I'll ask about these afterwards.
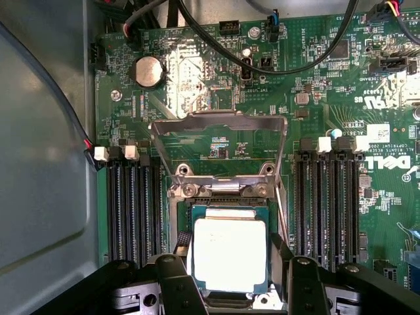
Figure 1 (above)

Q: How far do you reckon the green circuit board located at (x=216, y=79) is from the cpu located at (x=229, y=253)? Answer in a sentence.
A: Taking depth into account, the green circuit board located at (x=216, y=79) and the cpu located at (x=229, y=253) are 109 millimeters apart.
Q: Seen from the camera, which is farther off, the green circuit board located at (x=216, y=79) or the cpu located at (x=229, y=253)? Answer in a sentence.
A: Between the green circuit board located at (x=216, y=79) and the cpu located at (x=229, y=253), the greater distance from the camera belongs to the green circuit board.
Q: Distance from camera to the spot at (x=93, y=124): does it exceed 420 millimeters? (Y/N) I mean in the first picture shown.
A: N
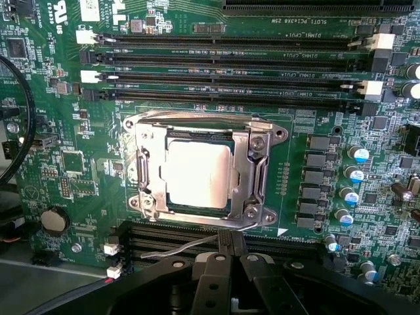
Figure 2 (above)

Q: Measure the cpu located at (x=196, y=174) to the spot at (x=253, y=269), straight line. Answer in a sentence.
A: Going straight from the cpu located at (x=196, y=174) to the spot at (x=253, y=269) covers 77 millimeters.
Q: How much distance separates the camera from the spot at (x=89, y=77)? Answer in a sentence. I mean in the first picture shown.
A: The camera sees the spot at (x=89, y=77) at a depth of 177 millimeters.
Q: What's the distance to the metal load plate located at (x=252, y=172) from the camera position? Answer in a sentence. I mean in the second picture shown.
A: Seen from the camera, the metal load plate located at (x=252, y=172) lies at a depth of 157 millimeters.
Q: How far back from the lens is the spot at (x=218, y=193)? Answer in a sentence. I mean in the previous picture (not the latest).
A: The estimated depth of the spot at (x=218, y=193) from the camera is 166 millimeters.
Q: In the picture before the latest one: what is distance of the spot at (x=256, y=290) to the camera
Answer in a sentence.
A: The spot at (x=256, y=290) lies at roughly 143 millimeters from the camera.
